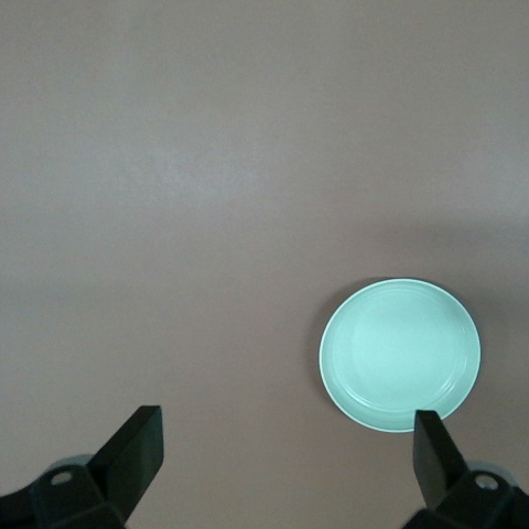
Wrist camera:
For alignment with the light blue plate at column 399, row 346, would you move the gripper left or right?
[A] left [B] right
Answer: B
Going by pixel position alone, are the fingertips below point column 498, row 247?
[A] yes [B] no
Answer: A
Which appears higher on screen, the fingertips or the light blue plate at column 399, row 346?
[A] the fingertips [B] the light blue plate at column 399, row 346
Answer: B
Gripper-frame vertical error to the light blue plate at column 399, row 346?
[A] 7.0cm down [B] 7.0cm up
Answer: A
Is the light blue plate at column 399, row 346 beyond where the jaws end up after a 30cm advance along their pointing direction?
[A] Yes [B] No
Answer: A
